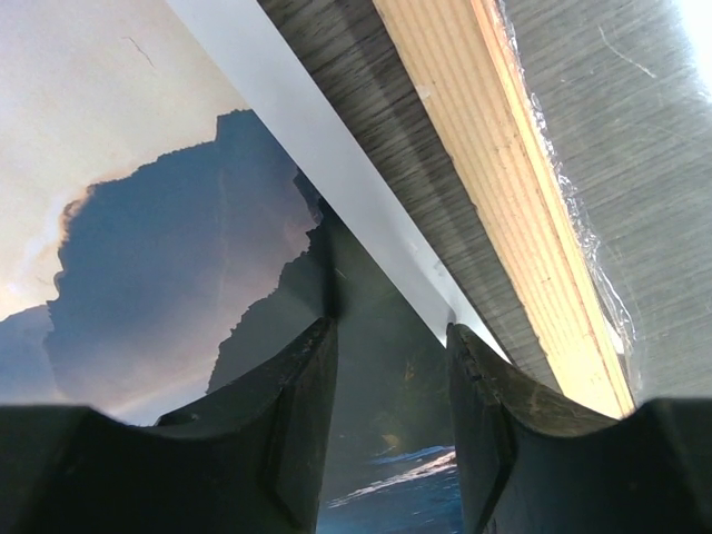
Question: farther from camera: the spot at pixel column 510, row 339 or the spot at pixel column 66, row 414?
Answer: the spot at pixel column 510, row 339

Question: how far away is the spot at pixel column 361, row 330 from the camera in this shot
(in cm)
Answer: 16.2cm

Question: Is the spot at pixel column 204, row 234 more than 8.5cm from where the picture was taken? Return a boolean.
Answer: true

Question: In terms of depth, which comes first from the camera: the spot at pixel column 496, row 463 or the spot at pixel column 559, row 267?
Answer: the spot at pixel column 496, row 463

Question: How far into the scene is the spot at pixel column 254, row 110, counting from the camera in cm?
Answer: 11.6cm

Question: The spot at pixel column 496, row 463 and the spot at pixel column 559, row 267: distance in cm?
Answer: 8.2cm

